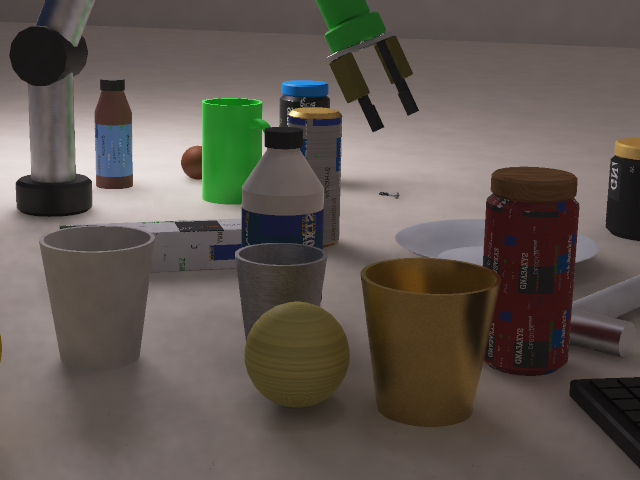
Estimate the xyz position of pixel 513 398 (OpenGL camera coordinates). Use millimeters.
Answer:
(129, -106, -787)

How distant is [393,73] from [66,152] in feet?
1.20

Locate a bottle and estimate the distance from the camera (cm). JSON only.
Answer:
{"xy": [113, 136], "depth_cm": 141.9}

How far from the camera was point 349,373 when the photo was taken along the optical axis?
0.83 meters

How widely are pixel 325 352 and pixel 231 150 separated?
64.8cm

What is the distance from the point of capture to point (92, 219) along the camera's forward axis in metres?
1.27

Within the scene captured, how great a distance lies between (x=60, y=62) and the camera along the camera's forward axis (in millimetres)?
1243

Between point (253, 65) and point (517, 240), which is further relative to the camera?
point (253, 65)

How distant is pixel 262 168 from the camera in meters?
0.91

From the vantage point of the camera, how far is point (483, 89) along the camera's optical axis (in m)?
2.57

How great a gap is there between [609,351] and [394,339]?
0.22 m

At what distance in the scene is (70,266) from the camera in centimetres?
79.6

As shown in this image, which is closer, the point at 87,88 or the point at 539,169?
the point at 539,169

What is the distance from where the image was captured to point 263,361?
734mm

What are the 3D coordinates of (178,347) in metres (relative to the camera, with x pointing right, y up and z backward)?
(-0.105, -0.079, -0.873)

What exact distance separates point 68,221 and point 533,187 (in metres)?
0.62

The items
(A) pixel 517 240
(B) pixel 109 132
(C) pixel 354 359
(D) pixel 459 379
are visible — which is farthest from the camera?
(B) pixel 109 132

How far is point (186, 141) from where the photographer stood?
179.9cm
